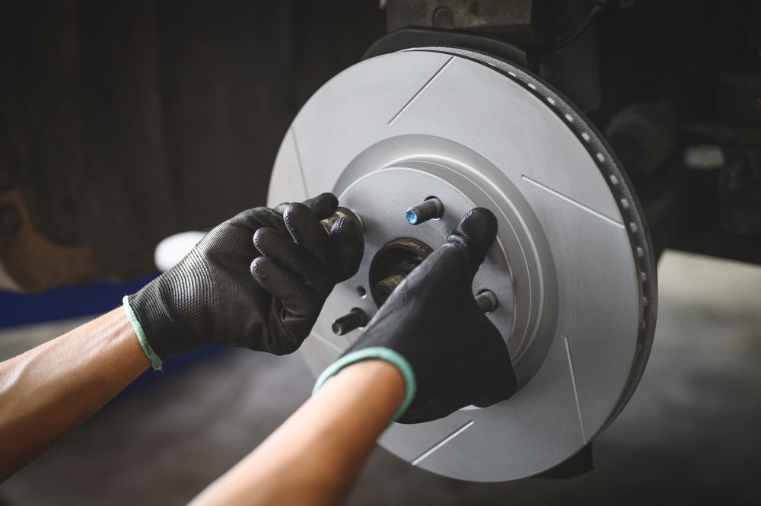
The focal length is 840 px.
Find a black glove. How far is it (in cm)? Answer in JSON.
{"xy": [249, 282], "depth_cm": 66.6}
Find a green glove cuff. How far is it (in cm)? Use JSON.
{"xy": [370, 356], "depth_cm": 53.5}
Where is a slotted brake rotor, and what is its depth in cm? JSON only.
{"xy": [530, 261], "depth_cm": 61.0}
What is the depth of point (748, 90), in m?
0.72
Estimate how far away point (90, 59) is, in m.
0.98
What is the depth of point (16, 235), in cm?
92.9
